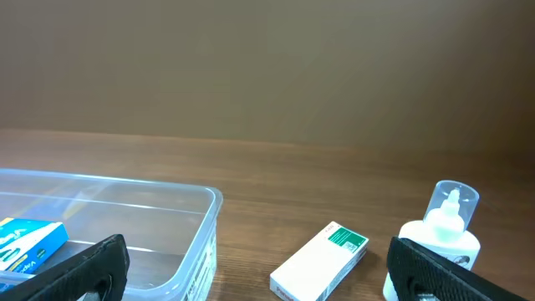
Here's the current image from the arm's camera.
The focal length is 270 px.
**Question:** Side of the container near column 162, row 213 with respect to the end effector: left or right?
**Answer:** left

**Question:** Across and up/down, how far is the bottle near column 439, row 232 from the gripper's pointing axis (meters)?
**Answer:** 0.144 m to the right, 0.084 m down

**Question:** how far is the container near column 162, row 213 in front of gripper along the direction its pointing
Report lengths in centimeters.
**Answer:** approx. 17.3 cm

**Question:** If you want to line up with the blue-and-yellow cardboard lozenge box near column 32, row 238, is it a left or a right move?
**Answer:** left

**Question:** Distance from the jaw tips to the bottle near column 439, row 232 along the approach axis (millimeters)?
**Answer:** approx. 103 mm

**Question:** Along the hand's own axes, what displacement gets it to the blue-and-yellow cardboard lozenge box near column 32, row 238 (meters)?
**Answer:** 0.261 m to the left, 0.144 m down, 0.158 m forward

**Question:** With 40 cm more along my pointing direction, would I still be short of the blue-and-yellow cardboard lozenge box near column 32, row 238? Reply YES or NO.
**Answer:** NO

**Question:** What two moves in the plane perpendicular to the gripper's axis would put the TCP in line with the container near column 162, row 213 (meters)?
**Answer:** 0.116 m to the left, 0.120 m down

